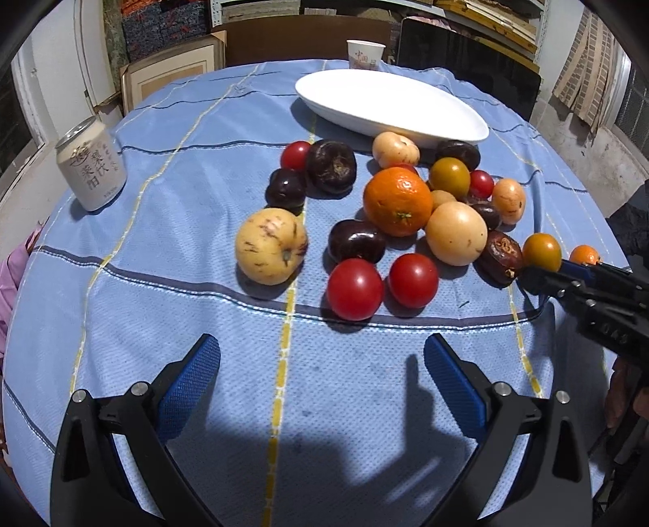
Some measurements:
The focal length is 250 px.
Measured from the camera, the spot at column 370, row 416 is 10.7 centimetres away.
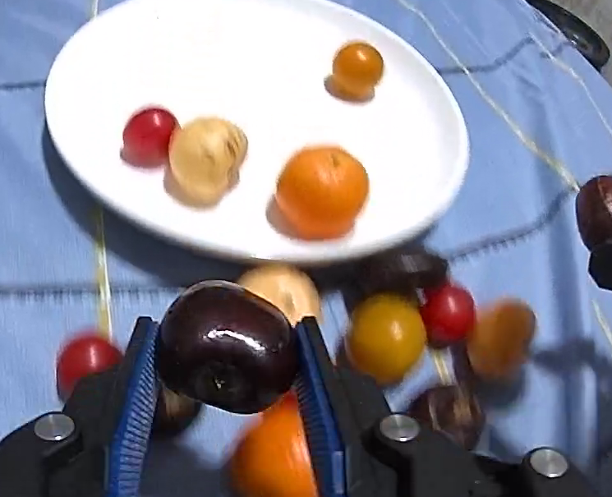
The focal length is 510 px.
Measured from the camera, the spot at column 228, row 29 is 35.6 centimetres away.
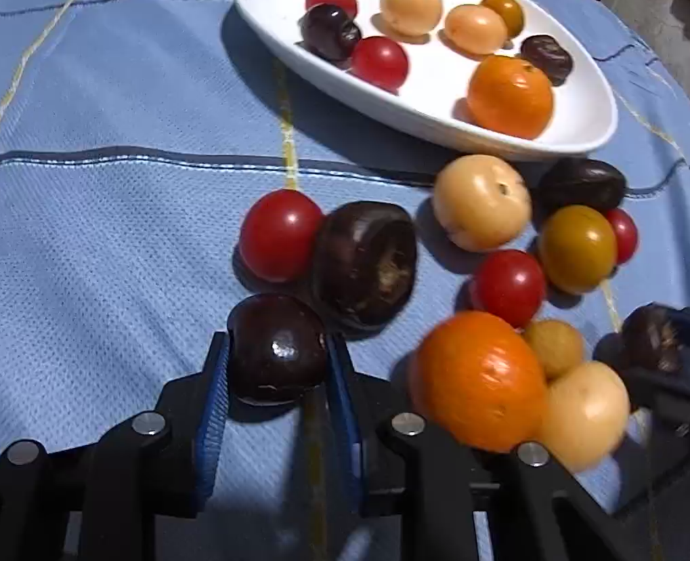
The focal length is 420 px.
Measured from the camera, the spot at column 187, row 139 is 16.8 centimetres away.
